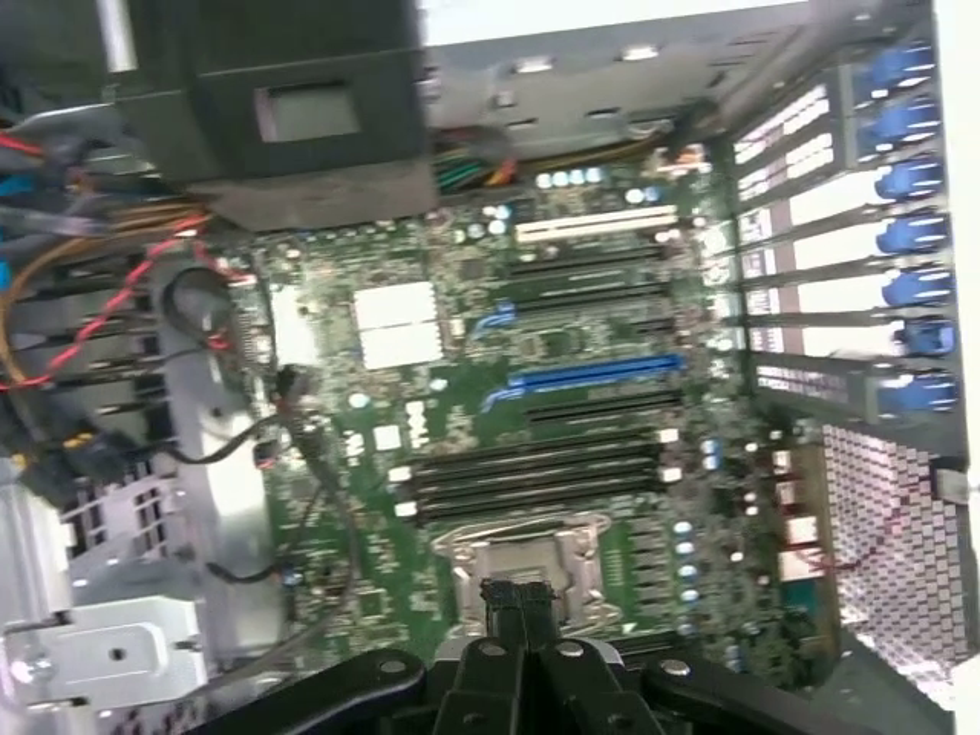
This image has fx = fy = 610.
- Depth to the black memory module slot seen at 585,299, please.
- 34.2 cm.
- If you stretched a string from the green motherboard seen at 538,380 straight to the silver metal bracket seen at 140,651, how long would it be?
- 23.4 cm.
